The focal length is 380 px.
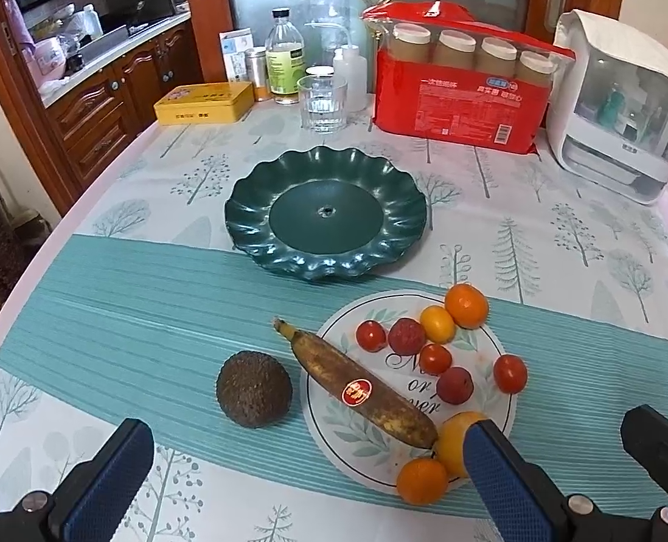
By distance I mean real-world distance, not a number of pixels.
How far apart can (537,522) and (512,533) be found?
0.041 ft

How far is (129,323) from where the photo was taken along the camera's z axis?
35.9 cm

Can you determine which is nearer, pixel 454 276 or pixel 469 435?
pixel 469 435

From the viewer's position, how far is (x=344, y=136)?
59.6cm

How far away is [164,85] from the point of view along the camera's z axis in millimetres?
1666

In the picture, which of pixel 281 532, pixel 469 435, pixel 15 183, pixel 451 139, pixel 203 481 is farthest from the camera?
pixel 15 183

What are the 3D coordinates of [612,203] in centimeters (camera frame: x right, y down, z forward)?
(48.9, -13.4, 51.6)

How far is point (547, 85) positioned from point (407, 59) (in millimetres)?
228

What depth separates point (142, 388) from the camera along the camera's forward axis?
311 mm

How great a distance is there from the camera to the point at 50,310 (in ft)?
1.216

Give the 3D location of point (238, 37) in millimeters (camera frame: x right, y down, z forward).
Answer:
(-186, -499, 659)

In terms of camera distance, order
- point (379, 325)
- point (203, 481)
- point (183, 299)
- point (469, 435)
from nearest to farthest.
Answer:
point (469, 435)
point (203, 481)
point (379, 325)
point (183, 299)

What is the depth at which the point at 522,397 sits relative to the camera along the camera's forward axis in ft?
1.010

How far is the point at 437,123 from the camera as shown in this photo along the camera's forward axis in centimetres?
56.7

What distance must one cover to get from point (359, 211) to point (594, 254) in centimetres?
33.7

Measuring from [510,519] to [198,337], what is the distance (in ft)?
1.089

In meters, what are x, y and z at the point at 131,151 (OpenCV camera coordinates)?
(-0.371, -0.236, 0.606)

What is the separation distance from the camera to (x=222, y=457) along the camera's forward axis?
0.274 meters

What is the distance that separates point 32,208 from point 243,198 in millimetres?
1331

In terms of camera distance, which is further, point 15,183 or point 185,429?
point 15,183

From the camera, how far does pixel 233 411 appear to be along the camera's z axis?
0.844 ft

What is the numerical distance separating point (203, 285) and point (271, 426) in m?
0.177

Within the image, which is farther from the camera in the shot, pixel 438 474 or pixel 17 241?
pixel 17 241
